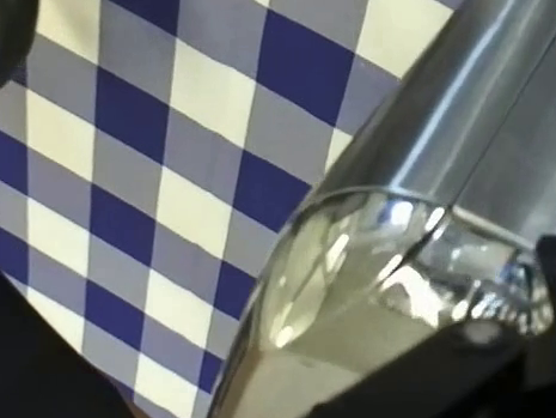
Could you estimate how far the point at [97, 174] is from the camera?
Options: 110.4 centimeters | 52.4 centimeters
52.4 centimeters
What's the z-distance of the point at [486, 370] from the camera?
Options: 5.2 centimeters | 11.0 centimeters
11.0 centimeters
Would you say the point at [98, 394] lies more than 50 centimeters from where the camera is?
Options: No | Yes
Yes
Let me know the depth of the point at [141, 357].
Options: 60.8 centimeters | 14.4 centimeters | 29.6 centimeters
60.8 centimeters
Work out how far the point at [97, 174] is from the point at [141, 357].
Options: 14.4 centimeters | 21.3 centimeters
14.4 centimeters
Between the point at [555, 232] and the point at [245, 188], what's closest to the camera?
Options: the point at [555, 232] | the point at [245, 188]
the point at [555, 232]
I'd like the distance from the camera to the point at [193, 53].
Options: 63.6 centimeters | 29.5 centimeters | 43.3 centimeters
43.3 centimeters
